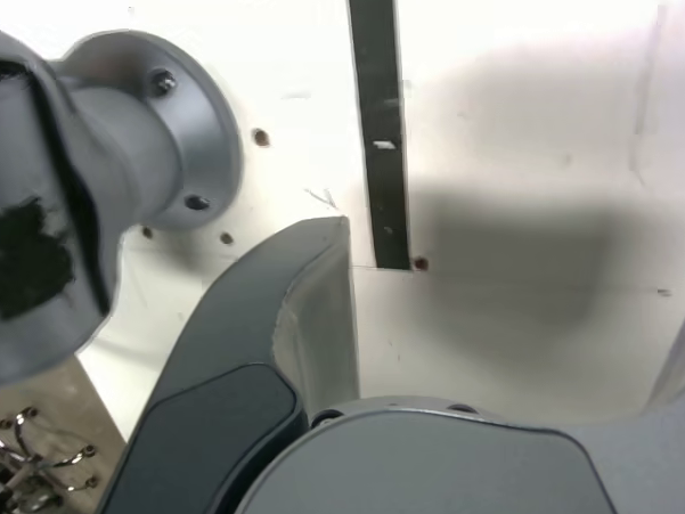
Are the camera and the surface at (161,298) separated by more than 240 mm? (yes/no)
Yes
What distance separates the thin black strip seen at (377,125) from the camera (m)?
0.202
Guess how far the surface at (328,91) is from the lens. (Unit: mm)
201
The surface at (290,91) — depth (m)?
0.206
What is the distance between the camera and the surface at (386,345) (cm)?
27.0
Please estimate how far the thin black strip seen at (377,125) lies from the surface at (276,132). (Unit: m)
0.051
